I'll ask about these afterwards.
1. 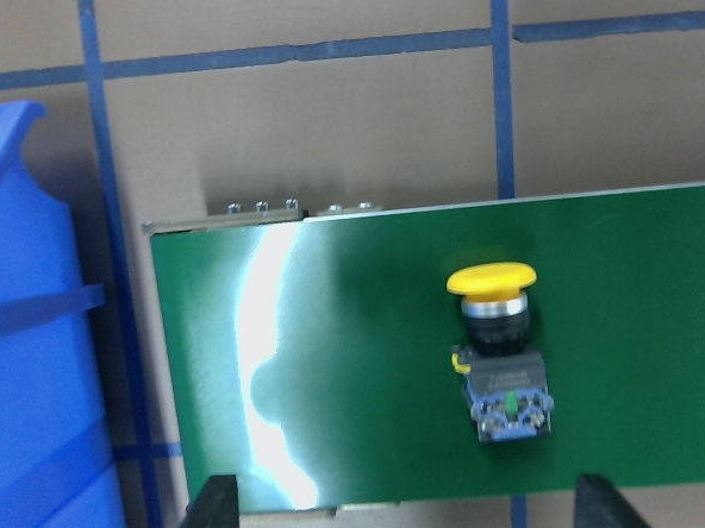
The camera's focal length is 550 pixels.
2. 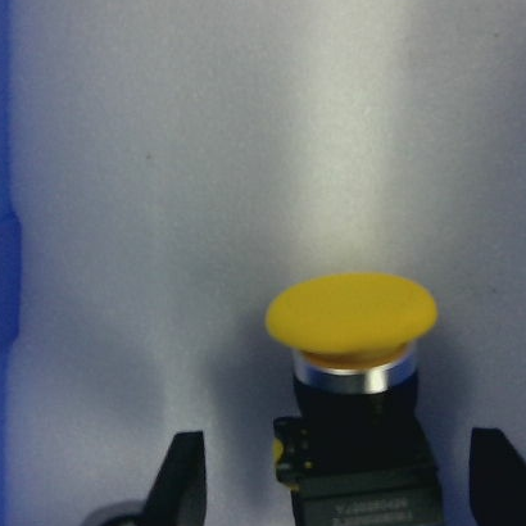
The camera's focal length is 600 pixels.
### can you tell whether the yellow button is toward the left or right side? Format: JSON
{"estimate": "right"}

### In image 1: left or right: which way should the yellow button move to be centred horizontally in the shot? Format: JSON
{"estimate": "left"}

